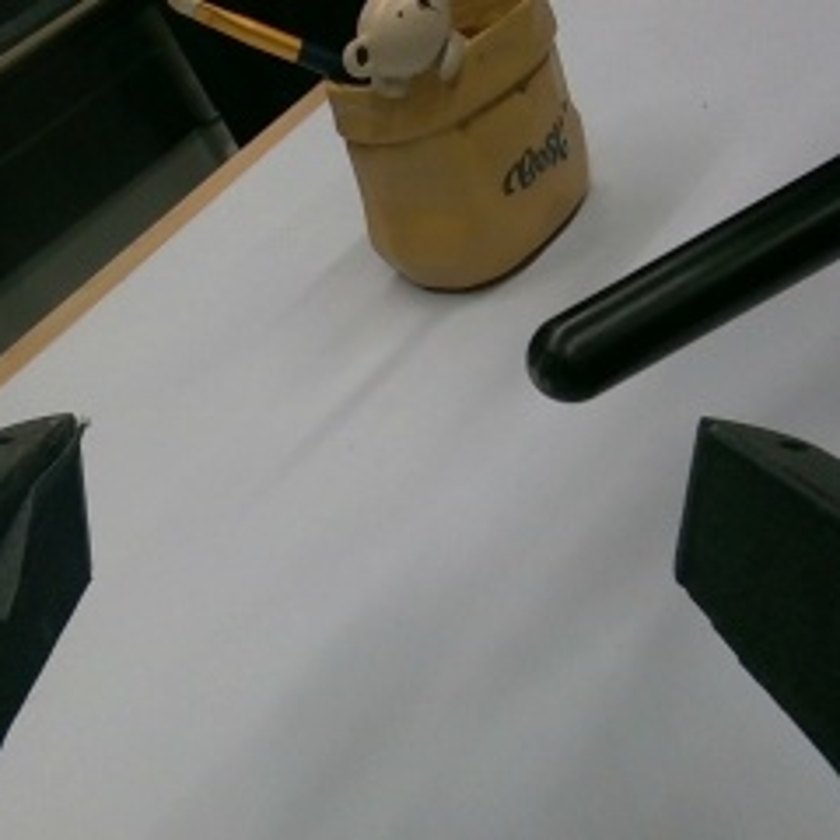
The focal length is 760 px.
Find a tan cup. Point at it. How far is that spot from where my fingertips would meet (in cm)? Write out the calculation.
Where the fingertips would meet: pixel (377, 472), depth ≈ 11.4 cm
Tan cup: pixel (467, 155), depth ≈ 23.7 cm
Ahead = object depth − fingertip depth = 23.7 − 11.4 = 12.3 cm
Right of the fingertips ≈ 3.9 cm
Down from the fingertips ≈ -9.1 cm
Total distance = √(ahead² + right² + down²) = √(12.3² + 3.9² + (-9.1)²) = 15.8 cm
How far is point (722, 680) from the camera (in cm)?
14.5
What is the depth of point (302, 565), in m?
0.22
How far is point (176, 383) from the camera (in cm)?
32.4
